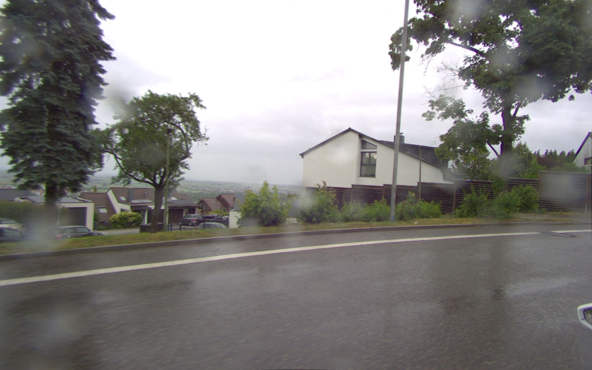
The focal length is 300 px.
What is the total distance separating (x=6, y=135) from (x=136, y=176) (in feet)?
22.8

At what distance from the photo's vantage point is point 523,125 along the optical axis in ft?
42.3

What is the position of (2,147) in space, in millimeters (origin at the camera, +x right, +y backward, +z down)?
(-9866, -10135, -1265)

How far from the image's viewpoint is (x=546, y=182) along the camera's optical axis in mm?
16901

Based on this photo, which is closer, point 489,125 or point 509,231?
point 509,231

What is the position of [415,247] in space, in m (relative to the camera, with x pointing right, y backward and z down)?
(2.52, -6.52, 1.25)

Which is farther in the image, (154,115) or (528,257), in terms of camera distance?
(154,115)

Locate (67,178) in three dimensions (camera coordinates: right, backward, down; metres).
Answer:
(-8.26, -10.88, -0.31)

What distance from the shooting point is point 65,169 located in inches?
426

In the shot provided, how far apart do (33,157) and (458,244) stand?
13.3 m

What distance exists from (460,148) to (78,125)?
57.5 feet

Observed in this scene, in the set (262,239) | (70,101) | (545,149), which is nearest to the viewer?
(262,239)

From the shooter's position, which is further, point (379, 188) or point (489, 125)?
point (379, 188)

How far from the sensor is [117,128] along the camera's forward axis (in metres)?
16.2

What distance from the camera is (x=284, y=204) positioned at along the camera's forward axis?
9.19 m

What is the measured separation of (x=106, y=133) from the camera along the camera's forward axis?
15.5 metres

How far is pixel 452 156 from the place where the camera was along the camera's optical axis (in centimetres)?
1661

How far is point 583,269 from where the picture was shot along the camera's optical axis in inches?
212

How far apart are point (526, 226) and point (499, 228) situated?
1.45 metres

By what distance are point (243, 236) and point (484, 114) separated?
11174 mm

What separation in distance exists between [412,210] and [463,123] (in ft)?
16.4

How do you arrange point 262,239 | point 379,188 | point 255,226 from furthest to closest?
point 379,188 → point 262,239 → point 255,226

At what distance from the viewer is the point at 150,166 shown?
50.6ft
